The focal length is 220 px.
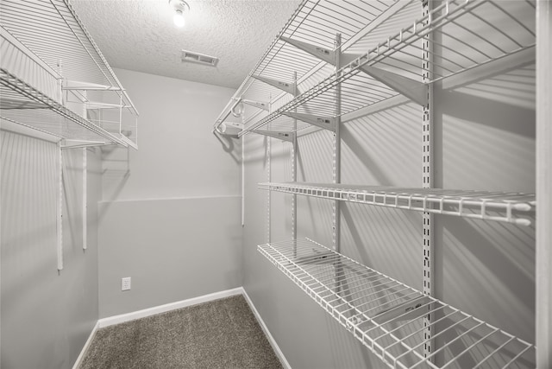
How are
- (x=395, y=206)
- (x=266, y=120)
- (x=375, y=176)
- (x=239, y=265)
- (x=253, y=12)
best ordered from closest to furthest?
(x=395, y=206) < (x=375, y=176) < (x=266, y=120) < (x=253, y=12) < (x=239, y=265)

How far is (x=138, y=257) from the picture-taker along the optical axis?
2.10 m

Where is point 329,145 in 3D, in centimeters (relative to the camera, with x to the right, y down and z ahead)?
(26, -19, 111)

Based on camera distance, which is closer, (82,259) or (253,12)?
(253,12)

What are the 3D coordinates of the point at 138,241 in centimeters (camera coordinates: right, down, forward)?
(-129, 53, 210)

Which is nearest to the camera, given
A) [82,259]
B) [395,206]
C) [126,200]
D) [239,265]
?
[395,206]

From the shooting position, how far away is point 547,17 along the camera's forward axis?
0.98ft

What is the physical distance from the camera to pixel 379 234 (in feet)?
2.75

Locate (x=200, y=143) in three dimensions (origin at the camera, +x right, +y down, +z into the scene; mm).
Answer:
(-803, -431, 2381)

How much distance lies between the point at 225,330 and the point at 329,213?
155 cm

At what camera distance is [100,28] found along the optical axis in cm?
144

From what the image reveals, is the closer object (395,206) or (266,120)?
(395,206)

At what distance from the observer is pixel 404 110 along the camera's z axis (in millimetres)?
737

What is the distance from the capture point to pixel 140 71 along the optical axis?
81.8 inches

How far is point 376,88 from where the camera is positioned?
85cm

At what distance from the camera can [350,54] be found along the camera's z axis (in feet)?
3.18

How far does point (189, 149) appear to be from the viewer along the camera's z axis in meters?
2.33

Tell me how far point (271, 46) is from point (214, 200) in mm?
1814

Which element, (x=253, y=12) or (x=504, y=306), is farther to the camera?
(x=253, y=12)

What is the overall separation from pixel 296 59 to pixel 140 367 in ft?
7.55

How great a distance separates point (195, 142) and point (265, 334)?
6.32 ft

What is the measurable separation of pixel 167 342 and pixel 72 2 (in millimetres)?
2332

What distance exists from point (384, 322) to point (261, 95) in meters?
1.81
